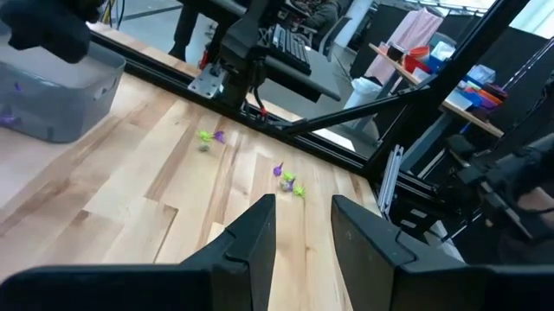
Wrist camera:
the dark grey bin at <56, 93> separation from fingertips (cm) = 31.7
